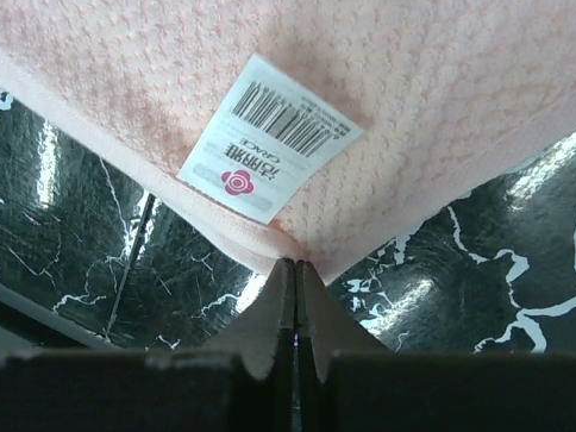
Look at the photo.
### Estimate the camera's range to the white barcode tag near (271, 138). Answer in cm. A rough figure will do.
Approximately 12 centimetres

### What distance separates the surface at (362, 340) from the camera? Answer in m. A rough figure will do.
Approximately 0.08 metres

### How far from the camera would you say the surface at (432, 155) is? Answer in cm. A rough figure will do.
Approximately 11 centimetres

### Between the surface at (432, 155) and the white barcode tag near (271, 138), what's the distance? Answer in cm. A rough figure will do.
Approximately 4 centimetres

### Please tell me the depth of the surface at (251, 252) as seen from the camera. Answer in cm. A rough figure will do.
Approximately 15 centimetres

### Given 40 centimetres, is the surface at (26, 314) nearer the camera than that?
Yes

